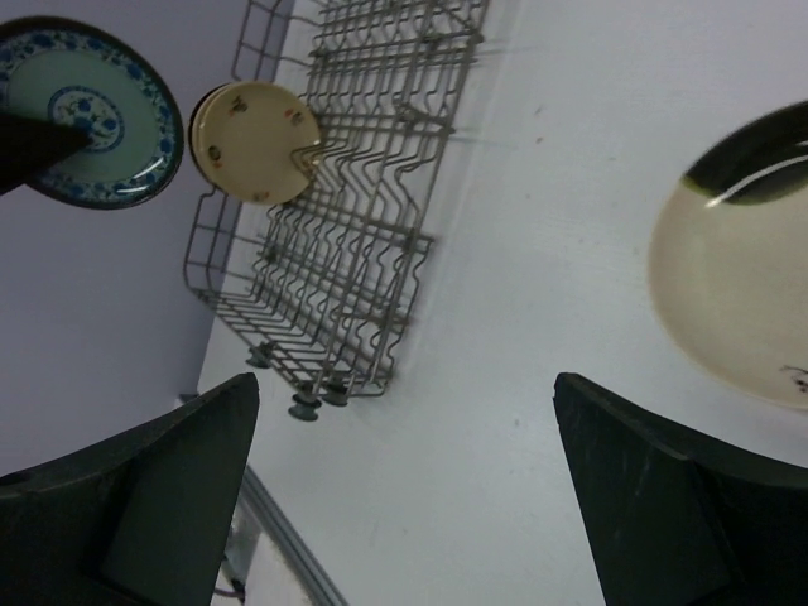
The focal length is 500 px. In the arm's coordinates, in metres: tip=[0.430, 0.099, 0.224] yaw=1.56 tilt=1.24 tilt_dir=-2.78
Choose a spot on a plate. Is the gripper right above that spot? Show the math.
Plate: pixel (68, 75)
Where the gripper would land: (680, 403)
Gap right in the image: about -0.302 m
Gap up in the image: about 0.250 m
Image right, in the arm's axes = (cos(yaw), sin(yaw)) = (cos(1.56), sin(1.56)) = (0.011, 1.000)
Image up, in the arm's axes = (-sin(yaw), cos(yaw)) = (-1.000, 0.011)
Move = gap right * image right + gap up * image up = -0.302 * (0.011, 1.000) + 0.250 * (-1.000, 0.011) = (-0.253, -0.299) m
New position = tip + move = (0.430, 0.099) + (-0.253, -0.299) = (0.177, -0.200) m
Length of the move = sqrt((-0.253)^2 + (-0.299)^2) = 0.392 m
Lined up (within 0.02 m)? 0.392 >= 0.02, so no
